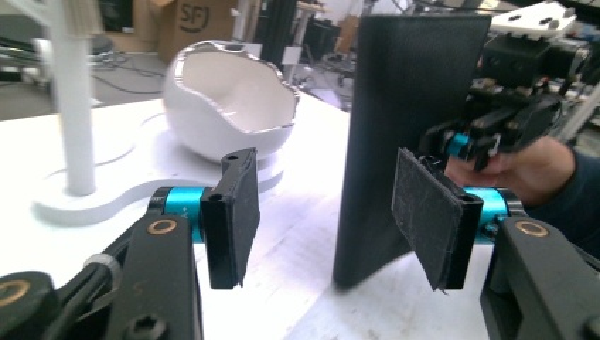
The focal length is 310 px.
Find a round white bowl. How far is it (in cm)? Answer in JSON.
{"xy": [229, 99], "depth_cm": 36.1}
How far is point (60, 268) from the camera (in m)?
0.19
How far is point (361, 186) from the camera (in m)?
0.19
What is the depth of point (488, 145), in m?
0.20
